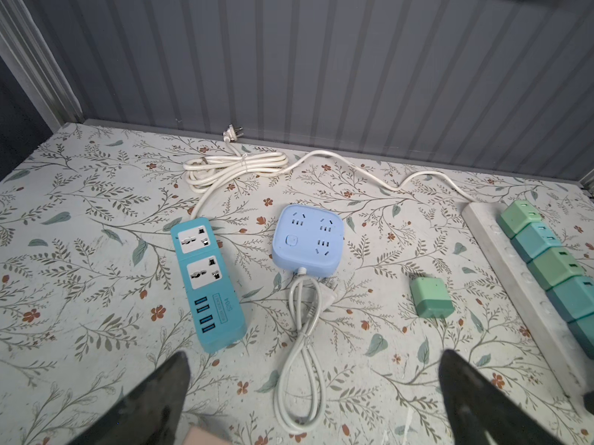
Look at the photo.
[request] If you cut the picture in two and binned the half with the loose green plug cube at (431, 298), which half, right or left, did you bin?
[reply] right
[request] Reading the image from right to left, which do you come to first, the white power strip at (487, 230) or the light blue square socket?
[reply] the white power strip
[request] If the arm adds an item to the right end of the row formed by the loose green plug cube at (431, 298) and the light blue square socket, which one does it go next to, the light blue square socket or the loose green plug cube at (431, 298)?
[reply] the loose green plug cube
[request] Would a hand coming straight in from the right edge of the frame pass the white power strip at (487, 230)'s horizontal position before reaching the teal power strip at (207, 284)'s?
[reply] yes
[request] If the teal power strip at (207, 284) were shoved to the left across the picture, would it head toward the middle or the edge?
[reply] the edge
